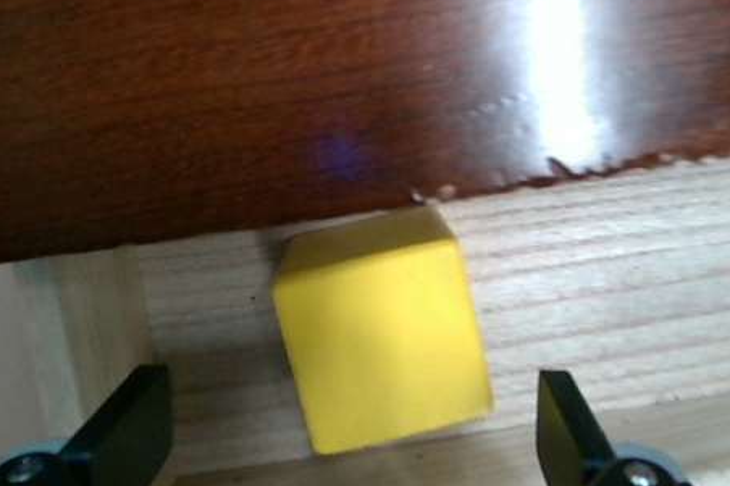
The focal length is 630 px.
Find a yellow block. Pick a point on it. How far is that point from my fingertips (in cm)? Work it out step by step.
Where the fingertips would meet: at (360, 385), depth ≈ 16.4 cm
Yellow block: at (373, 304), depth ≈ 16.1 cm
Ahead = object depth - fingertip depth = 16.1 - 16.4 = -0.3 cm
Right of the fingertips ≈ 0.4 cm
Down from the fingertips ≈ -2.2 cm
Total distance = √(ahead² + right² + down²) = √((-0.3)² + 0.4² + (-2.2)²) = 2.3 cm
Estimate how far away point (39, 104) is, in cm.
11.4
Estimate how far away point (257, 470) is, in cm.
20.9
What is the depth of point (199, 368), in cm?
20.8
